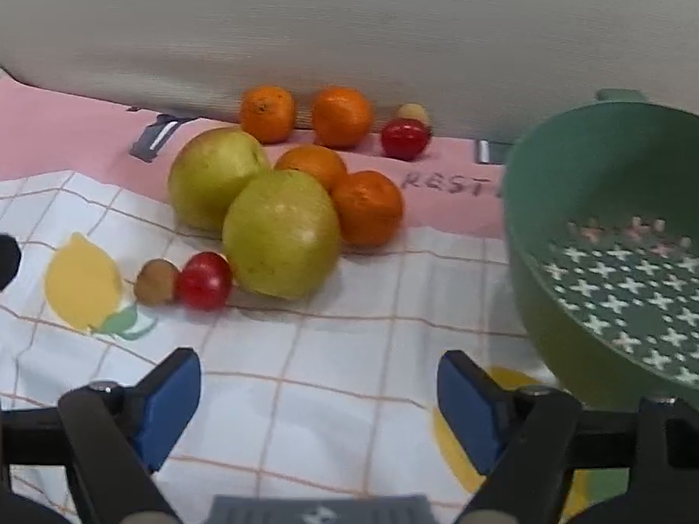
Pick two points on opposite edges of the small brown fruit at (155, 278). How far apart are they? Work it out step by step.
Real size ≈ 2.8 cm
Endpoints: (151, 307), (159, 259)
Apparent size = √((159 − 151)² + (307 − 259)²) = 49 px
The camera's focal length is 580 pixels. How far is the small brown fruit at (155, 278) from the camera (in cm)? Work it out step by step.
Depth = focal length × real size ÷ apparent size = 580 × 2.8 ÷ 49 = 33.1 cm
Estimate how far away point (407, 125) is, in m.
0.414
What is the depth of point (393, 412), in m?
0.264
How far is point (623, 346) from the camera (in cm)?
28.3
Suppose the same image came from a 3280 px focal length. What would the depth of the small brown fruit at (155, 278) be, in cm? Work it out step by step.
Depth = focal length × real size ÷ apparent size = 3280 × 2.8 ÷ 49 = 187.4 cm
